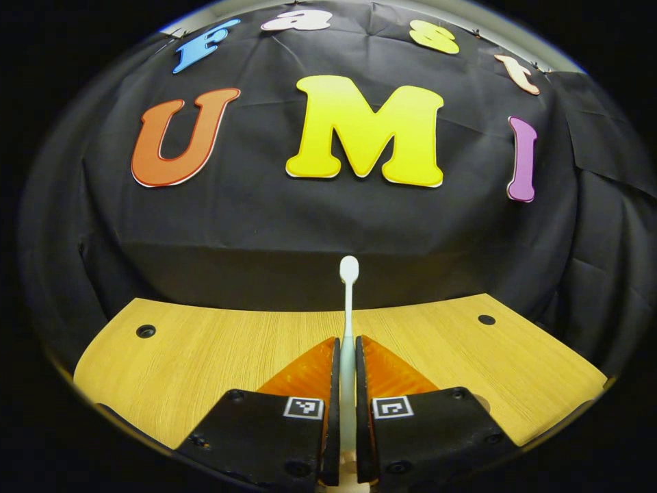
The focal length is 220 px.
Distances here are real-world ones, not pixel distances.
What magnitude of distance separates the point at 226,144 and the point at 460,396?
533 millimetres

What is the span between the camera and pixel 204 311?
443 millimetres

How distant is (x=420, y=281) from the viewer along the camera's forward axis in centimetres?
49.9

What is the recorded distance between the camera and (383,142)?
41.3 centimetres

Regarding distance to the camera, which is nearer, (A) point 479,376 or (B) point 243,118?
(A) point 479,376

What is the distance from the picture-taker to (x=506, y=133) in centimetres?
40.0

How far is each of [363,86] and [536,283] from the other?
937mm

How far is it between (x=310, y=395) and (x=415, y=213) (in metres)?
0.459

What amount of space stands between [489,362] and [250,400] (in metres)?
0.446

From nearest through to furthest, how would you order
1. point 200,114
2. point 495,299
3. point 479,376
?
point 479,376
point 200,114
point 495,299

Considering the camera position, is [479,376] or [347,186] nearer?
[479,376]

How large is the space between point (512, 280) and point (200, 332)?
2.926 ft

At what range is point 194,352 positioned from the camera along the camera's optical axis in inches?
12.06

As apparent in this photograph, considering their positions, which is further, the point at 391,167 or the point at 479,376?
the point at 391,167

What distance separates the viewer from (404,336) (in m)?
0.397

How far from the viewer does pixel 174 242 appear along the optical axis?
403mm

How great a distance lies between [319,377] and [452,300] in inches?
22.74

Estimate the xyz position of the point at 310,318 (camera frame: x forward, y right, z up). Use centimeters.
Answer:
(47.1, -4.4, -18.3)

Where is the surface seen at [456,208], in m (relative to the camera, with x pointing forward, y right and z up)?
(0.454, 0.304, 0.107)

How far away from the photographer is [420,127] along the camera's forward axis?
0.409 meters

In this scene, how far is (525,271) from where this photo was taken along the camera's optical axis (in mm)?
521

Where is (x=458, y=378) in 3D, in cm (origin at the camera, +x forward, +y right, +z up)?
(25.9, 21.5, -25.9)

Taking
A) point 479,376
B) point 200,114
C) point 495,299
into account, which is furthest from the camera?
point 495,299
